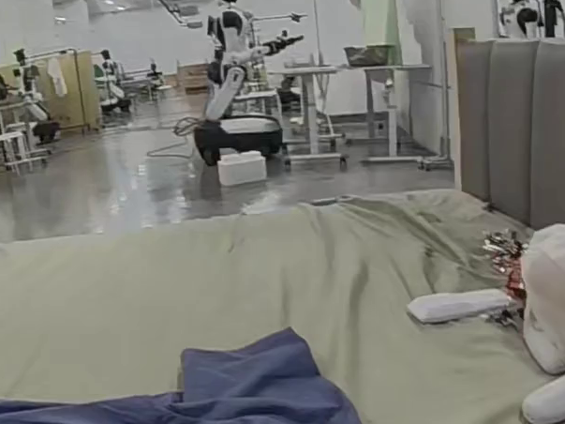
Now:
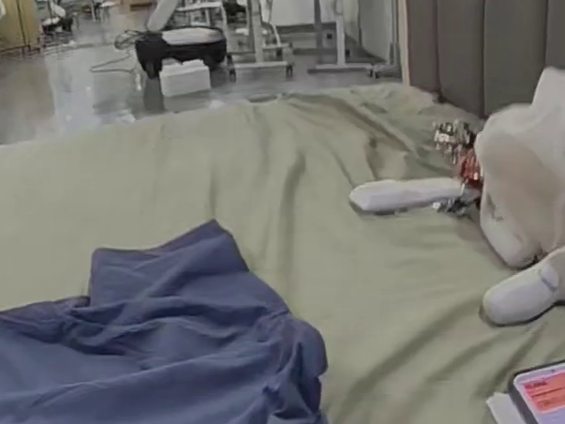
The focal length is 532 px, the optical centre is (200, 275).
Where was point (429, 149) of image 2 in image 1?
[479, 259]
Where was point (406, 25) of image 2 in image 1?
[457, 127]
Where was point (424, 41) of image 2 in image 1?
[476, 151]
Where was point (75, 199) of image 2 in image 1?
[157, 297]
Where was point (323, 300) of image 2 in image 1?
[386, 403]
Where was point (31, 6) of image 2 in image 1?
[91, 86]
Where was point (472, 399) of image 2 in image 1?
out of view
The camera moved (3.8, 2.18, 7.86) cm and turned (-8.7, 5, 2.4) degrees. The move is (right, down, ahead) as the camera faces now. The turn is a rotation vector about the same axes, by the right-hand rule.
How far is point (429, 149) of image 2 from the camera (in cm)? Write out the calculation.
Same point in image 1: (479, 259)
Lens distortion: too large to triangulate
Depth ≈ 71.5 cm
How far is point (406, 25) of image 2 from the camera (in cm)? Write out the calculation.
Same point in image 1: (457, 127)
Lens distortion: too large to triangulate
Depth ≈ 100.8 cm
